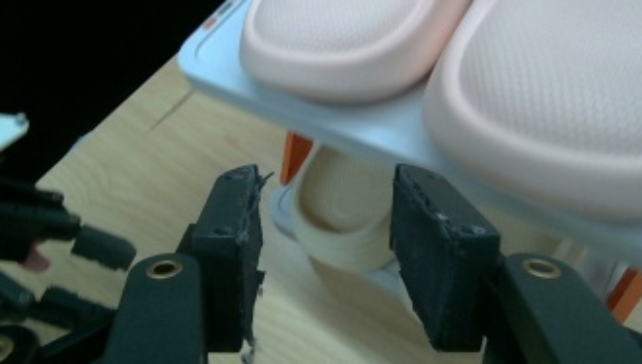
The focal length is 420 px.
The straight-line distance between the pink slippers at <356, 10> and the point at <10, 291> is 228 millimeters.
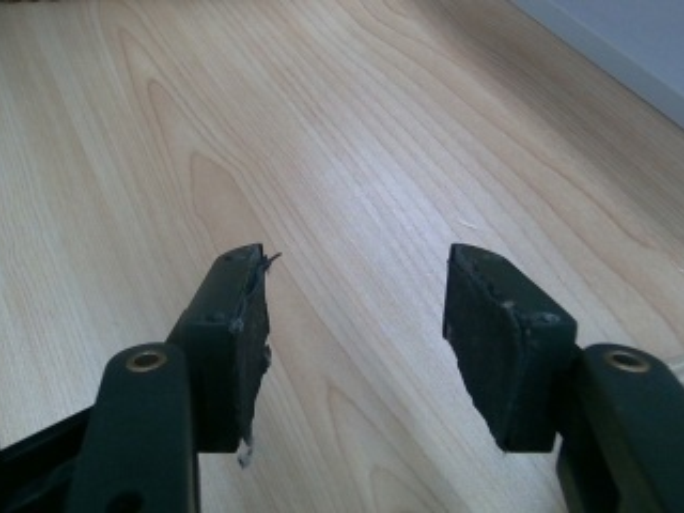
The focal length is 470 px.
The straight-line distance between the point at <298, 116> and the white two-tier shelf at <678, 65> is 163 millimeters.
